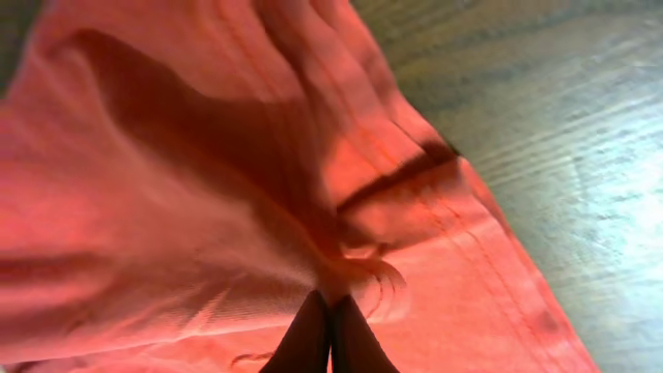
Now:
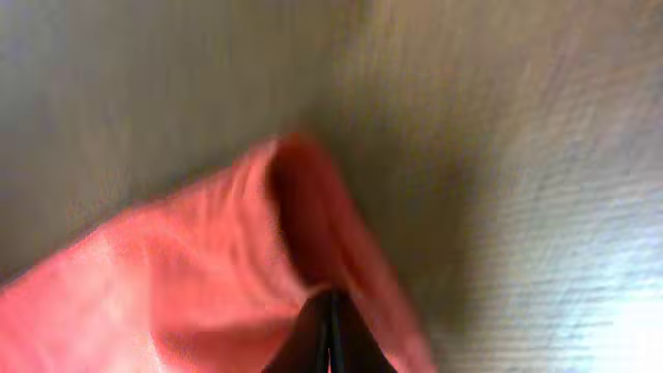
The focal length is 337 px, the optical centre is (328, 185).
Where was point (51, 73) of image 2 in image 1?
out of view
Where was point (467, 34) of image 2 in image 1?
out of view
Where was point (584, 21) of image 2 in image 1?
out of view
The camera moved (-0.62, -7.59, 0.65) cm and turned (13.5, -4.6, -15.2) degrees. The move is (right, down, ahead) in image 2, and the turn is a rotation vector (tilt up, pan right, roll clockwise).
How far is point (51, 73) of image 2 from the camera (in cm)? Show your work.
In image 1: out of view, so can't triangulate
Estimated depth ~ 13.5 cm
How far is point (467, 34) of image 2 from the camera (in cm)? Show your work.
In image 1: out of view, so can't triangulate
Estimated depth ~ 7.7 cm
